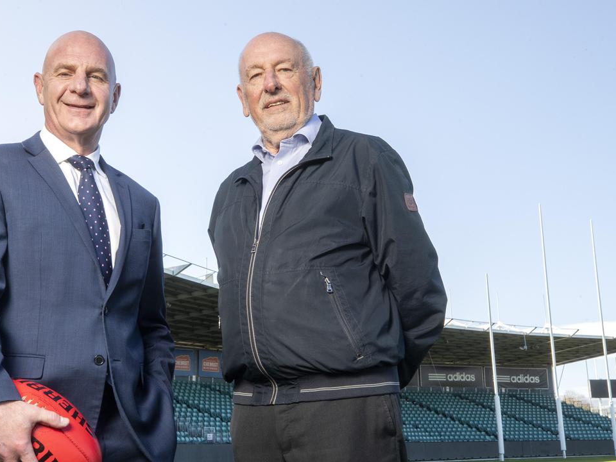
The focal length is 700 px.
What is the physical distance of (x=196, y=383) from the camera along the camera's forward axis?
27.5 meters

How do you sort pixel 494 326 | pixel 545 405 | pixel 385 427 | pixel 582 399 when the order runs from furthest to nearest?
pixel 582 399 → pixel 545 405 → pixel 494 326 → pixel 385 427

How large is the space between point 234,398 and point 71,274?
780mm

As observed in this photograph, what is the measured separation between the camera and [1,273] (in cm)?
210

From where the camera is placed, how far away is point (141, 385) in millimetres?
2420

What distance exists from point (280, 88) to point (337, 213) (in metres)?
0.64

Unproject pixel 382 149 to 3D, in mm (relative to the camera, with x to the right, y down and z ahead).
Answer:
(279, -306, 2633)

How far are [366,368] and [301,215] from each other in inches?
23.0

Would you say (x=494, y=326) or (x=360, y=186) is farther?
(x=494, y=326)

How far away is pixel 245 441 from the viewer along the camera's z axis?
246cm

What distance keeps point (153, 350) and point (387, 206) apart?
103cm

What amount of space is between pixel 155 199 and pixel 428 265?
3.85 feet

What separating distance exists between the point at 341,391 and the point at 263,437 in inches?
13.4

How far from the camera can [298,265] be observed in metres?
2.42

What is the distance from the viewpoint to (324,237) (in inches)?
96.0

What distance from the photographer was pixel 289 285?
241cm

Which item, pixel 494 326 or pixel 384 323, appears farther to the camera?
pixel 494 326

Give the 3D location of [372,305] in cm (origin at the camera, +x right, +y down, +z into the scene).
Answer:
(22, 25, 237)

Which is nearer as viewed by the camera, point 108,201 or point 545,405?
point 108,201

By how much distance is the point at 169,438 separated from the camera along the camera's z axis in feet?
7.91

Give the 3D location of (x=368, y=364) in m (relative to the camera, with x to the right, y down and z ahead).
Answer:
(0.20, 0.43, 2.27)

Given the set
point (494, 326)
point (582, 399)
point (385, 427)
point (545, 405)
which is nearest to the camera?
point (385, 427)

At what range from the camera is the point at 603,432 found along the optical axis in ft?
115
